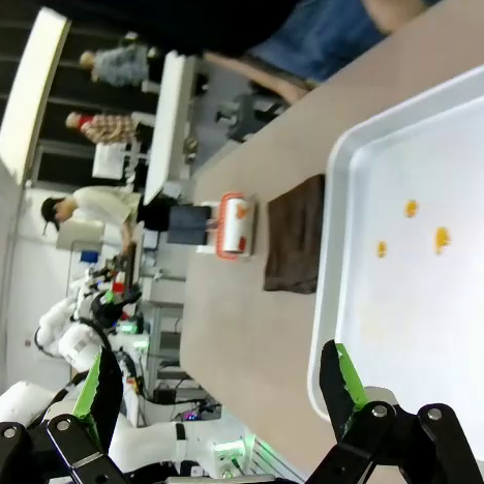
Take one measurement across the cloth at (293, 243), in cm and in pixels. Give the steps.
Physical span ~ 16.7 cm
Opposite edges: (291, 290), (296, 186)
Span in the image = sqrt((296 - 291)**2 + (290 - 186)**2) = 104 px
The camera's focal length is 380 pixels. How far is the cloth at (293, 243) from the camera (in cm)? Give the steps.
Distance = focal length * physical span / span in the image = 380 * 16.7 / 104 = 61.0 cm
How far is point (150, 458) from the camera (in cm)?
87.8
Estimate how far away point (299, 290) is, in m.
0.55
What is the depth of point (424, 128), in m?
0.35
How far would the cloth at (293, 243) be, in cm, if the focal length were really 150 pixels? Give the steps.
Distance = focal length * physical span / span in the image = 150 * 16.7 / 104 = 24.1 cm
